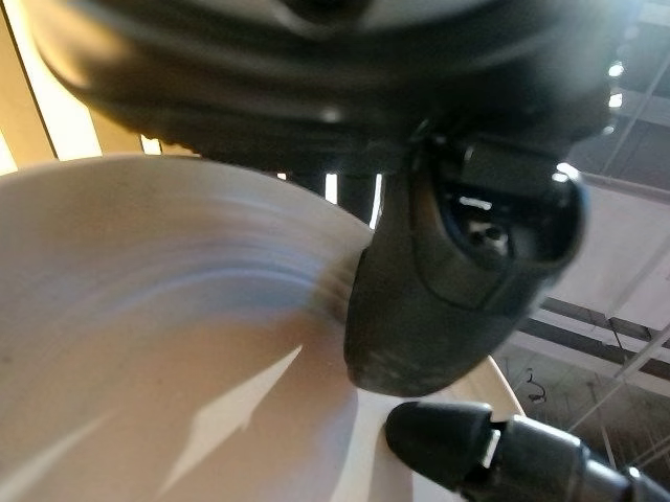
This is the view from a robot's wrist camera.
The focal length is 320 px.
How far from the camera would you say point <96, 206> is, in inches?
~3 in

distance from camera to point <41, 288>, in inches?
~3 in

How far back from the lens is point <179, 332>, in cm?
~10 cm

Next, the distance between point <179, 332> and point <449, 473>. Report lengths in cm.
~10 cm

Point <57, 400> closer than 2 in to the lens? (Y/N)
N

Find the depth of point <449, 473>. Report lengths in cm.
~10 cm

